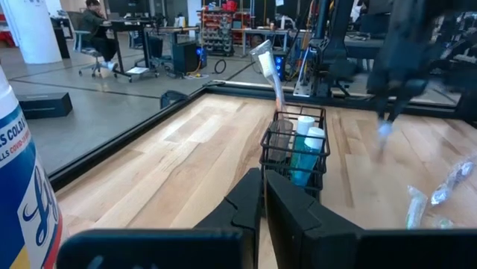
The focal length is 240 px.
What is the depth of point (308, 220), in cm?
6.2
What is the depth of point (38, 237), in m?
0.13
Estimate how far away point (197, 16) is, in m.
4.06
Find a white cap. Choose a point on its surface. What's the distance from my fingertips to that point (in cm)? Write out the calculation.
Where the fingertips would meet: at (262, 179), depth ≈ 11.0 cm
White cap: at (305, 120), depth ≈ 33.1 cm
Forward = object depth - fingertip depth = 33.1 - 11.0 = 22.1 cm
Right of the fingertips ≈ 8.0 cm
Down from the fingertips ≈ -4.1 cm
Straight-line distance = √(forward² + right² + down²) = √(22.1² + 8.0² + (-4.1)²) = 23.9 cm
